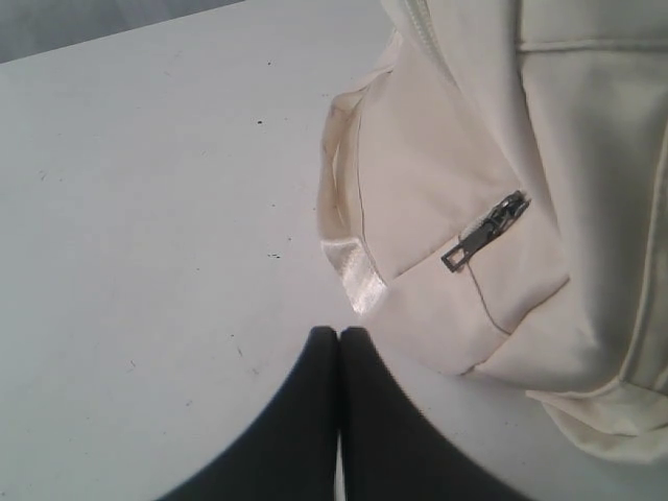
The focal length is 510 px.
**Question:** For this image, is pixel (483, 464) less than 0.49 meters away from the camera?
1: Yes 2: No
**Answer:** 1

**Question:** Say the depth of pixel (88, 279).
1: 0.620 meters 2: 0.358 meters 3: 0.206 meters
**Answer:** 2

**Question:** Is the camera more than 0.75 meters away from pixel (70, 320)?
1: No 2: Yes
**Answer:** 1

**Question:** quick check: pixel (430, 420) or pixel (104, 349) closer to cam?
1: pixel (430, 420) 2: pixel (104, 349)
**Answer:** 1

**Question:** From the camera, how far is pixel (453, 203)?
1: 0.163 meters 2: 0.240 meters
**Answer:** 2

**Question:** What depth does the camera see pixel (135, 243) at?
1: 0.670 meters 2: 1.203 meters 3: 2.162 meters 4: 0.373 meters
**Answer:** 4

